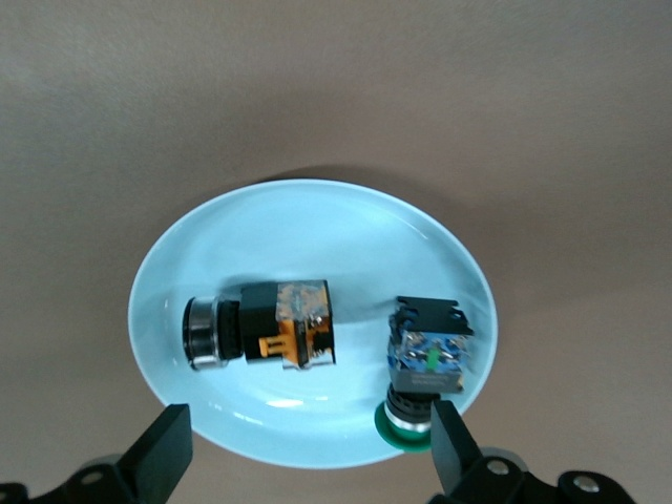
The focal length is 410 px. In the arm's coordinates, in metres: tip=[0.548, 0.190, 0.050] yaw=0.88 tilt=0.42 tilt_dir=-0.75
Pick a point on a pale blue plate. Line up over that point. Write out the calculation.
Pale blue plate: at (355, 236)
Spot straight below the gripper: (317, 367)
Error right in the image ≈ 0.017 m
Error up in the image ≈ 0.048 m
Image right, in the arm's axes = (cos(yaw), sin(yaw)) = (cos(0.88), sin(0.88)) = (0.637, 0.771)
Image up, in the arm's axes = (-sin(yaw), cos(yaw)) = (-0.771, 0.637)
Move = error right · image right + error up · image up = 0.017 · (0.637, 0.771) + 0.048 · (-0.771, 0.637) = (-0.026, 0.044) m
New position = tip + move = (0.548, 0.190) + (-0.026, 0.044) = (0.522, 0.234) m
Distance to move = √((-0.026)² + 0.044²) = 0.051 m
Lined up before the move (within 0.02 m)? 0.051 ≥ 0.02, so no
